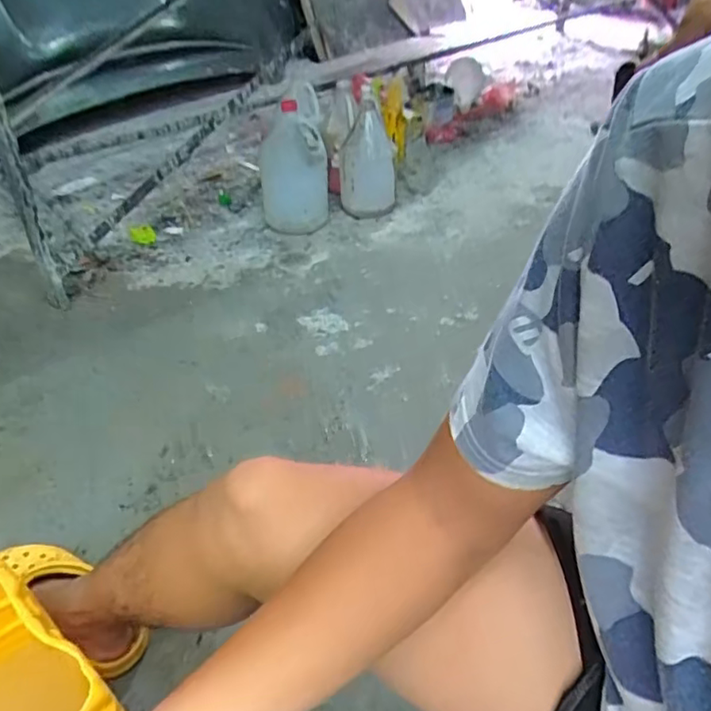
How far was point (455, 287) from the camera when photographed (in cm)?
130.9

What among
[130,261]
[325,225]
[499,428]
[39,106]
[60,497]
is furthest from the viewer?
[39,106]

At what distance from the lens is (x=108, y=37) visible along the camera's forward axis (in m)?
1.573

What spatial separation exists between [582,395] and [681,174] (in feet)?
0.321

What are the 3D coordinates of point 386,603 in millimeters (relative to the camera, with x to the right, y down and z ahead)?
(19, 150, 355)

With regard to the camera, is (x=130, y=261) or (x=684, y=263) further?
(x=130, y=261)

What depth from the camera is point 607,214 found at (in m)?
0.237

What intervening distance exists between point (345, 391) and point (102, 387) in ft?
1.433

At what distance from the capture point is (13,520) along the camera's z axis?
2.862 ft

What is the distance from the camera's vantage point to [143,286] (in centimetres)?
131.9

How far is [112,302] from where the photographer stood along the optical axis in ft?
4.126

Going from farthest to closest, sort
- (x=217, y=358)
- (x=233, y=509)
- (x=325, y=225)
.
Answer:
(x=325, y=225), (x=217, y=358), (x=233, y=509)

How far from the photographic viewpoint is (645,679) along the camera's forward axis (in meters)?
0.292

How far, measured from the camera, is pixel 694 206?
0.213 m

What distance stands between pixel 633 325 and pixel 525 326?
5.2cm

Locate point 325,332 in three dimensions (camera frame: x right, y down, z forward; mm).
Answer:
(-61, -46, 1199)

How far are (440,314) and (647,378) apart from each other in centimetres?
99.1

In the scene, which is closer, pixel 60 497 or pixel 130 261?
pixel 60 497

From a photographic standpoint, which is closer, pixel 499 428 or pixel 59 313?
pixel 499 428

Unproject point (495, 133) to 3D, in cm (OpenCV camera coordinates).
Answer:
(48.3, -76.5, 202.3)

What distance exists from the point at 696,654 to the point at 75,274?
137.7 cm

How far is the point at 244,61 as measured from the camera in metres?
2.118

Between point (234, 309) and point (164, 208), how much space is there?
1.700 ft
